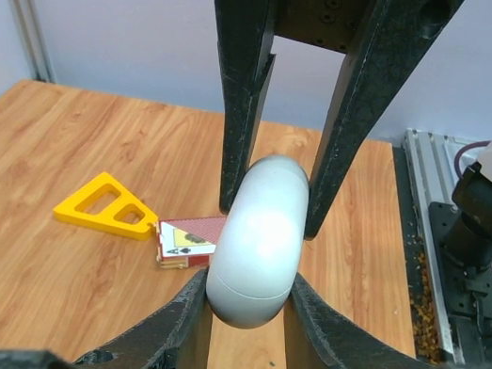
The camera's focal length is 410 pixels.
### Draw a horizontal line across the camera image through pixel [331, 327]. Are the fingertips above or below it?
above

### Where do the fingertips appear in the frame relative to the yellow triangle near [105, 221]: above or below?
below

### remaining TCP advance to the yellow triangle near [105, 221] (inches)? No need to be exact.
10 in

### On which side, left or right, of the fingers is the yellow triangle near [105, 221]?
left

